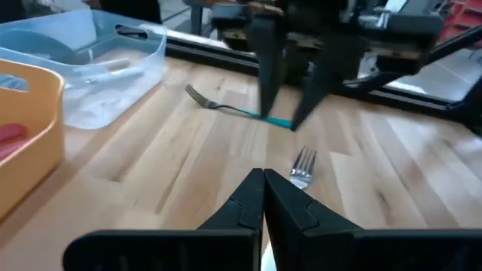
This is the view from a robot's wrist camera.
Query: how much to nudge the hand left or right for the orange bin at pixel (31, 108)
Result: 212 mm to the left
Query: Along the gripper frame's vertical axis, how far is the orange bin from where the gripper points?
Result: 3 mm up
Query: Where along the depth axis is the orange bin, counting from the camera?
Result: ~230 mm
